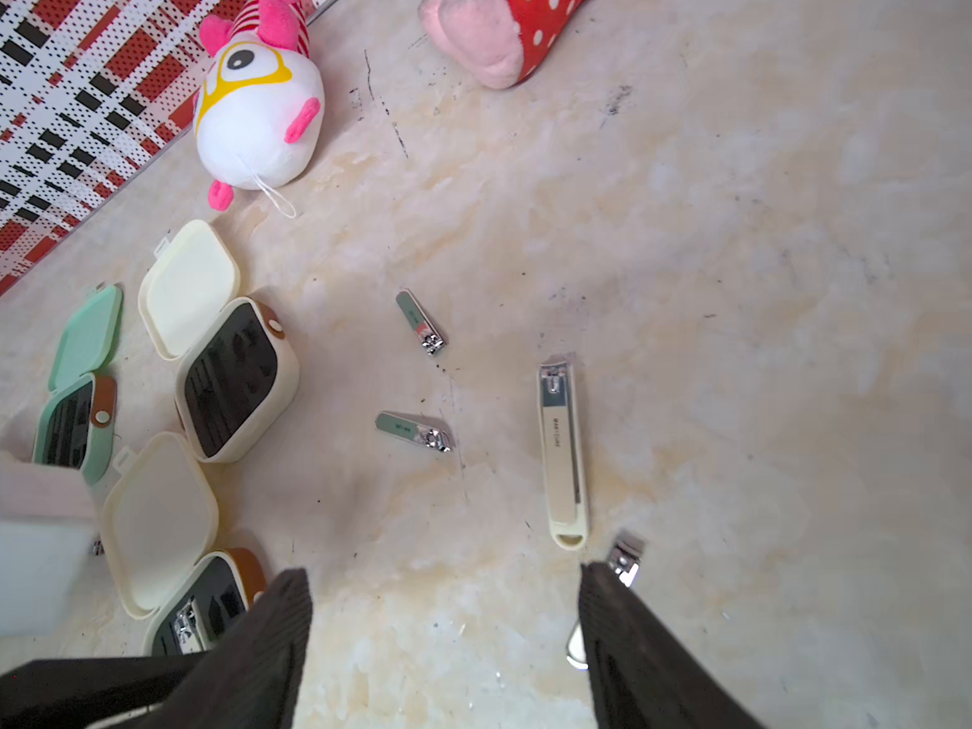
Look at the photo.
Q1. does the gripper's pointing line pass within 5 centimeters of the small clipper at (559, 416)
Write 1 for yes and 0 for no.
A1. 0

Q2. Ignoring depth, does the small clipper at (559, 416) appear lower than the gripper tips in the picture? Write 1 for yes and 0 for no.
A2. 0

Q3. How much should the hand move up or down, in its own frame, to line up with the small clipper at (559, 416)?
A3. 3.5 centimeters down

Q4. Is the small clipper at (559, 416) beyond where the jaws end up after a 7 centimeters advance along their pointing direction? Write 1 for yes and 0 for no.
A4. 1

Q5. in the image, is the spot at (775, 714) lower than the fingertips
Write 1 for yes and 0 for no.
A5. 1

